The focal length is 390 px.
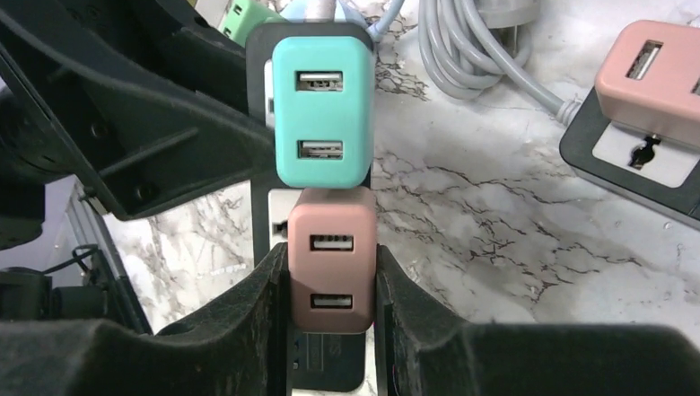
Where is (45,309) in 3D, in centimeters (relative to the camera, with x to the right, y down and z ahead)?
(-37.4, 13.7, 46.9)

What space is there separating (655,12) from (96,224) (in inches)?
28.36

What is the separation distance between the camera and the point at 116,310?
1.689 feet

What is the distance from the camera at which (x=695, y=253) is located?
16.6cm

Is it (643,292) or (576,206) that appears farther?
(576,206)

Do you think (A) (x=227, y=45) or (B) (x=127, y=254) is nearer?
(A) (x=227, y=45)

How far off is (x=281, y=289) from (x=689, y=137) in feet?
0.549

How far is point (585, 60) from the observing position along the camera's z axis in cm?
20.3

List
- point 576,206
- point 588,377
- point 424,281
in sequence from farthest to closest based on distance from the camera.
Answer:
point 424,281
point 576,206
point 588,377

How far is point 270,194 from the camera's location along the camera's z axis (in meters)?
0.152

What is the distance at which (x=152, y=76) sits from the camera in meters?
0.143

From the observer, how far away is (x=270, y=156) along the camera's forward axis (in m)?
0.144

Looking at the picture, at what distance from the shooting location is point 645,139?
0.173m

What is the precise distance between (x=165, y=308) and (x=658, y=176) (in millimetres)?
469

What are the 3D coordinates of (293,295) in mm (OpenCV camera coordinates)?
(-14, 23, 92)

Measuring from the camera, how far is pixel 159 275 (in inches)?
18.42

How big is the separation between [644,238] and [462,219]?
8.9cm

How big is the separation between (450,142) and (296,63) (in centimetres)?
15.9

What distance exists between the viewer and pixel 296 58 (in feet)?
0.355

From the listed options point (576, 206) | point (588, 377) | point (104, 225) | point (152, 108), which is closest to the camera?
point (588, 377)

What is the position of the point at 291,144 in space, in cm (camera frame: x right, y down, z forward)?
(-1.7, -1.6, 11.3)

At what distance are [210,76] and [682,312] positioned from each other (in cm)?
23.2

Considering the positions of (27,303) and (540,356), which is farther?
(27,303)
